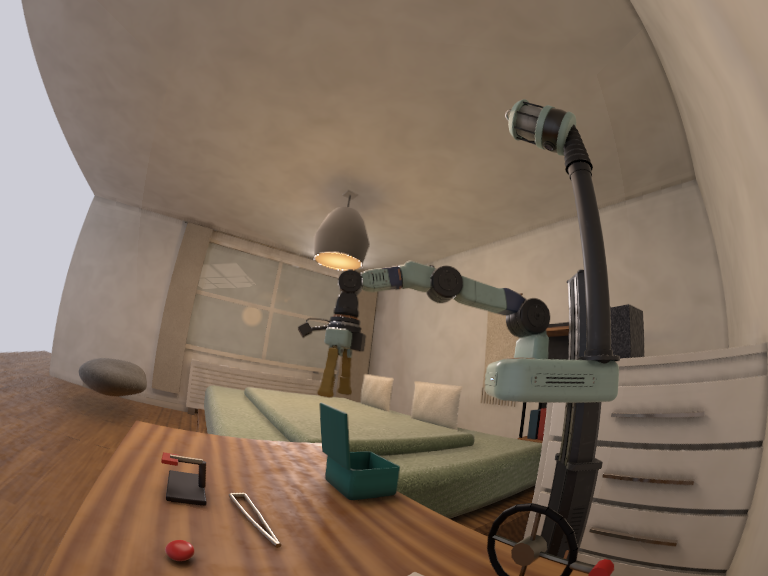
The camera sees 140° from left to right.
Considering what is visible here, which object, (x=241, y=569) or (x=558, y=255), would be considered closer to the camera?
(x=241, y=569)

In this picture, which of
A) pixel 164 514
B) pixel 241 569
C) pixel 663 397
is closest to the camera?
pixel 241 569

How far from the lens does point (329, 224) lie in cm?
266.4

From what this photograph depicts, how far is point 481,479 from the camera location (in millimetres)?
1296

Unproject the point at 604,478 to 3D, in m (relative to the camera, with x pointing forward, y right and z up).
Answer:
(0.804, 0.808, -0.698)

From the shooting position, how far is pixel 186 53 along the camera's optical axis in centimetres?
131.5

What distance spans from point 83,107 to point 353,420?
3.475 m

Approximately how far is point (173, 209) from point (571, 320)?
455.8 centimetres

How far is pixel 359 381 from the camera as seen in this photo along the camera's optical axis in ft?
16.391

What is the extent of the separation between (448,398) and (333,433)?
1862mm

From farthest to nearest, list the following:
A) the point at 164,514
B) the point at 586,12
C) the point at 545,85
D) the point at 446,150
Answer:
the point at 446,150 > the point at 545,85 > the point at 586,12 > the point at 164,514

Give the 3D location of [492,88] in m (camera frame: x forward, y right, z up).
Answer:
(1.543, 0.648, 1.192)

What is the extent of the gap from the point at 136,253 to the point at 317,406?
137.66 inches

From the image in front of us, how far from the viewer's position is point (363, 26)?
1243 millimetres

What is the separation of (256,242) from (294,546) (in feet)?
15.233

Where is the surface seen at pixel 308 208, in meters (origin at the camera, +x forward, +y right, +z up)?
(3.354, -0.839, 0.883)

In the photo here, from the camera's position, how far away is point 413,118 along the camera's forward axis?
1913 mm

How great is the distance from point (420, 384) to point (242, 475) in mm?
2207

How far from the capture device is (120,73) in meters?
1.322

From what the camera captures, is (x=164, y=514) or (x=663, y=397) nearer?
(x=164, y=514)

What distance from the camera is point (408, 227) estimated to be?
3557 millimetres

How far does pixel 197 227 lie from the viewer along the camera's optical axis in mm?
3918

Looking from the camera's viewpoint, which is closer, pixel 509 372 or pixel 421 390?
pixel 509 372
